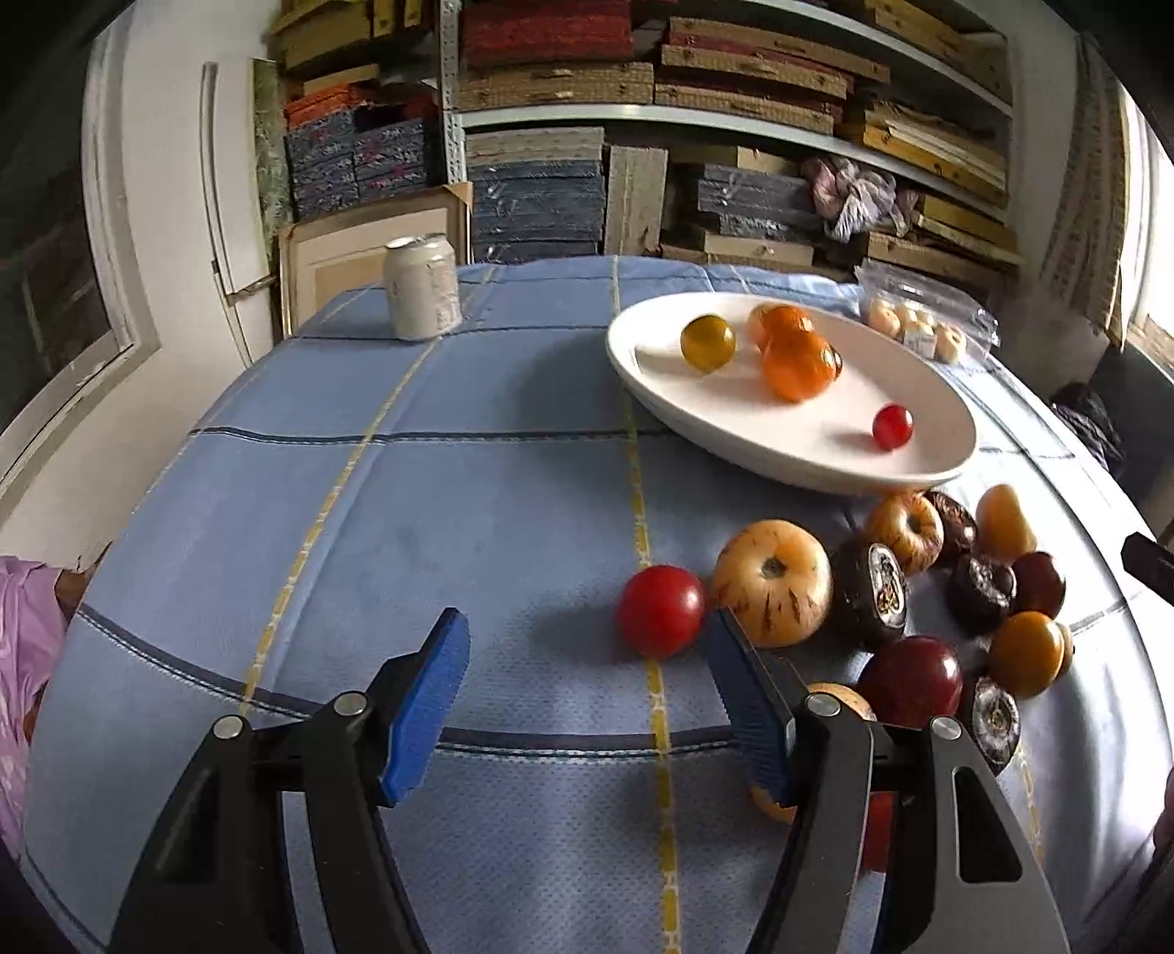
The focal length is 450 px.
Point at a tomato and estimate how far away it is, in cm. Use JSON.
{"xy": [662, 601], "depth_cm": 14.1}
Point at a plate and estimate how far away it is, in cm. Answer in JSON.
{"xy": [817, 445], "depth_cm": 23.4}
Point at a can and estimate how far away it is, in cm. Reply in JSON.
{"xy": [422, 263], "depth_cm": 31.0}
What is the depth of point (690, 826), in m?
0.107
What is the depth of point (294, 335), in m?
0.376
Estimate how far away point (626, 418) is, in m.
0.261
